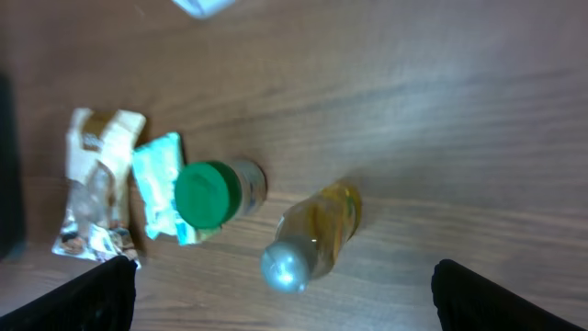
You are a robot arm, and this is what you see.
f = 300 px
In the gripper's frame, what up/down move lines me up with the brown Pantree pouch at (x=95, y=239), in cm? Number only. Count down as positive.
19.5
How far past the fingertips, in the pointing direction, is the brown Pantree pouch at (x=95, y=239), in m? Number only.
0.258
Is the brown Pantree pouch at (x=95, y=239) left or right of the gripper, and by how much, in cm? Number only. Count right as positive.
-27.6
